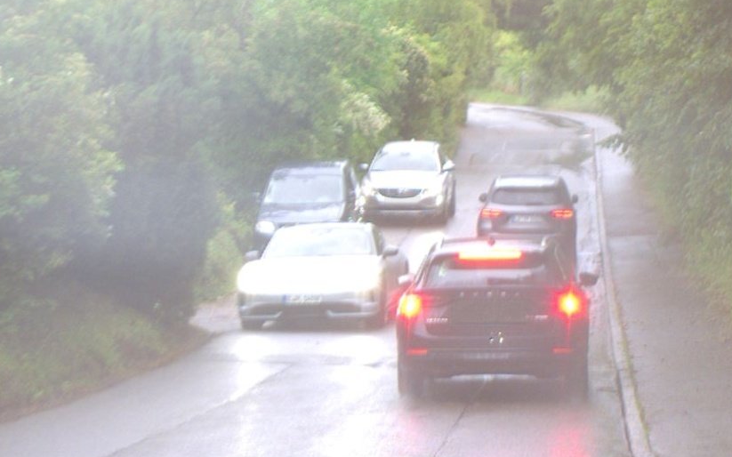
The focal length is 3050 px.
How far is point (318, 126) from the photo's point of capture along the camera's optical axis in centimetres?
5955

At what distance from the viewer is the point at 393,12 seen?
72.3 m

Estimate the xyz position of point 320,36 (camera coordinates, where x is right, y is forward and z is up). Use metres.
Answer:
(-0.89, 59.91, 3.73)

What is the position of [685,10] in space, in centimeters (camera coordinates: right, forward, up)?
(465, 4463, 315)

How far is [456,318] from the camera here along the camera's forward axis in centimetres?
2677

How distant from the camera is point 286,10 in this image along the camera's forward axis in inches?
2709

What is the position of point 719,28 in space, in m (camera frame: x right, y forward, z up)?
(4.59, 39.76, 2.57)

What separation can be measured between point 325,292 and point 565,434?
18.1m

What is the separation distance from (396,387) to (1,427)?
268 inches

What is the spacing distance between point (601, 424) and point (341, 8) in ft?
120

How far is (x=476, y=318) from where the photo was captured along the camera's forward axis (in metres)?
26.7

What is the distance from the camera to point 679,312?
38.5 m

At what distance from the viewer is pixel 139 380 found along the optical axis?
2776 centimetres

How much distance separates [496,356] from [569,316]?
770mm

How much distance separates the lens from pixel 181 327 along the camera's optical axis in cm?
3413

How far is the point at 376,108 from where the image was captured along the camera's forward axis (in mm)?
67264
